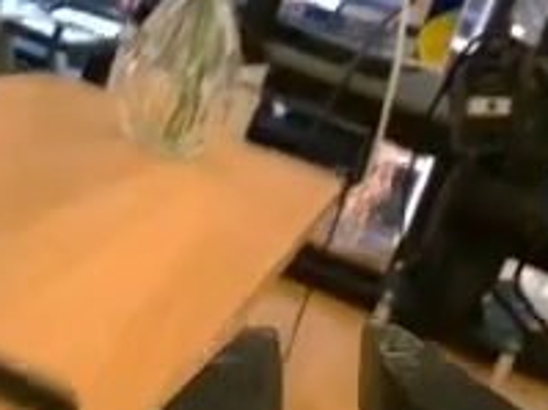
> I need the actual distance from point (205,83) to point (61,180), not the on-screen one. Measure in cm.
11.5 cm
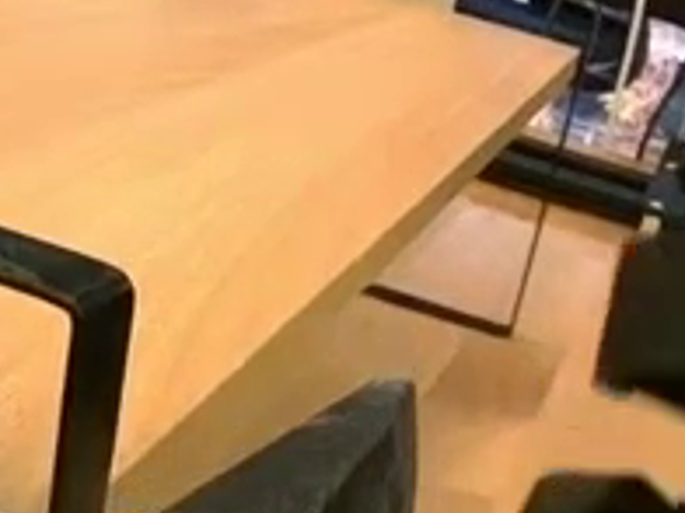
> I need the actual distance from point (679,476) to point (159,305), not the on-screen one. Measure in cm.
32.6 cm
